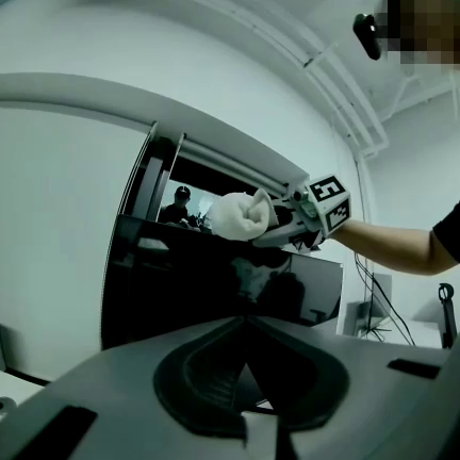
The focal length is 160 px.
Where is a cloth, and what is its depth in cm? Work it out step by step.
Position in the image: (241, 216)
Edge pixels: (235, 192), (249, 239)
Size in pixels = √((249 - 235)² + (239 - 192)²) = 49 px
Physical size ≈ 7.8 cm
Depth = focal length × physical size / size in pixels = 160 × 7.8 / 49 = 25.5 cm
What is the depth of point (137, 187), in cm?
59.9
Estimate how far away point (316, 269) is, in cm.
40.3
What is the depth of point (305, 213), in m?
0.28
